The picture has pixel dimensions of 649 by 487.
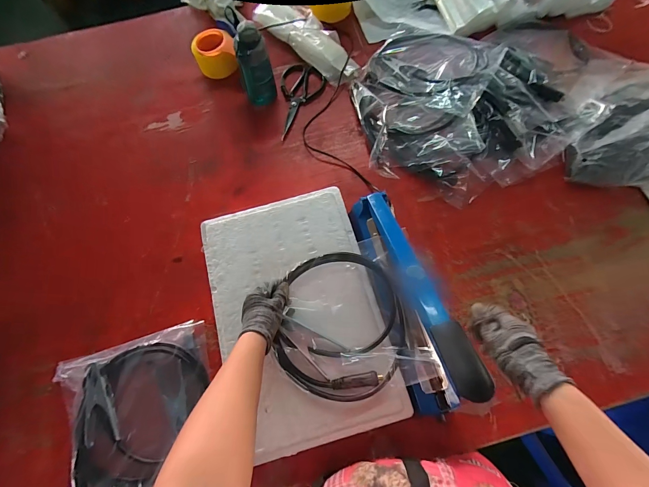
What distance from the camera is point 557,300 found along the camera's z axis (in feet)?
1.969

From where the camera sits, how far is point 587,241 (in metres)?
0.631

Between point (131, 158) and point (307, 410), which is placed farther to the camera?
point (131, 158)

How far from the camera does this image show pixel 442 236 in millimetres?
644

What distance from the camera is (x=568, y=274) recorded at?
61.1 cm

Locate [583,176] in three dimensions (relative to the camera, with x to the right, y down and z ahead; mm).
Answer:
(535, -138, 651)

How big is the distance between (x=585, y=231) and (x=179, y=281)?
2.716ft

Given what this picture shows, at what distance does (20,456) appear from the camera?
1.748ft

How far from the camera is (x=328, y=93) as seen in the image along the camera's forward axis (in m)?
0.755

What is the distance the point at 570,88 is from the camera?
73.1 cm

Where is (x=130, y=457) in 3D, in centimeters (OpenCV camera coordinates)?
(-31.9, 35.0, 50.0)

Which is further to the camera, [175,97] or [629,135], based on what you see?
[175,97]

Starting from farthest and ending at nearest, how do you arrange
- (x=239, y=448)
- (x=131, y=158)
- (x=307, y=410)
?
(x=131, y=158), (x=307, y=410), (x=239, y=448)

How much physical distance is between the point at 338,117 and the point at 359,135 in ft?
0.216

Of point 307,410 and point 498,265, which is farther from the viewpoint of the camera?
point 498,265

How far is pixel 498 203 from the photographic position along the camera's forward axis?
664 mm

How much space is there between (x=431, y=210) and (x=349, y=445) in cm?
47.0

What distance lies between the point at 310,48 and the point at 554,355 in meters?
0.836

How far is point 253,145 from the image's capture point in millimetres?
711

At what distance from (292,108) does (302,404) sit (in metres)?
0.628

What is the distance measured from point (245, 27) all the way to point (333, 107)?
242 mm

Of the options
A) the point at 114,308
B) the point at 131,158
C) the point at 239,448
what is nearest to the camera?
the point at 239,448

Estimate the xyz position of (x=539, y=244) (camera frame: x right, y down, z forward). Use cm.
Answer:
(43.3, 0.2, 63.1)
